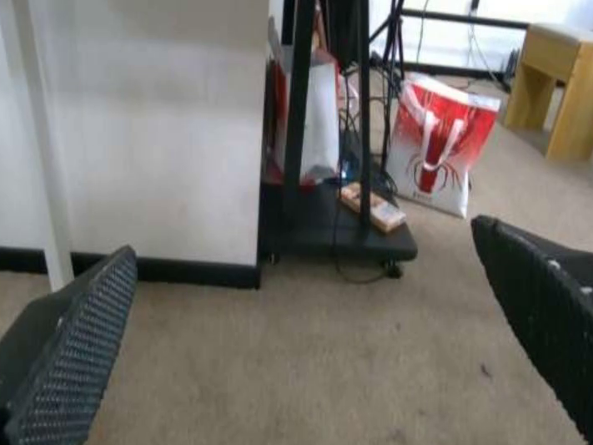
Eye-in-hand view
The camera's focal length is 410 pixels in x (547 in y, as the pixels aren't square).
Need depth of the point at <331, 103> from the camera. Roughly is fine.
109 centimeters.

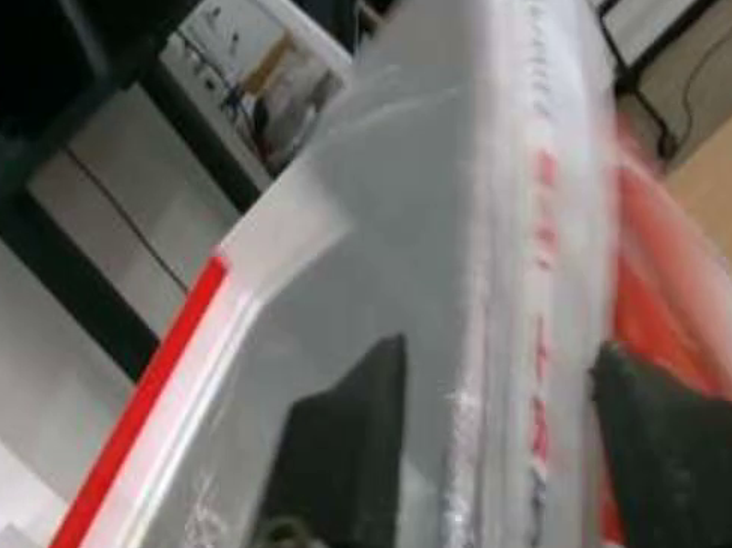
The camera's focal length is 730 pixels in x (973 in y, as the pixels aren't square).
Need depth of the point at <720, 233> from the camera. Roughly is fine.
56 centimeters.

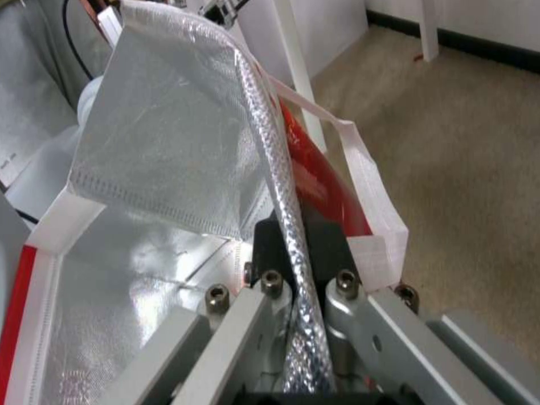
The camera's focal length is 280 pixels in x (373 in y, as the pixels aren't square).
Need depth of the point at <389, 35> from the camera. Roughly is fine.
130 centimeters.

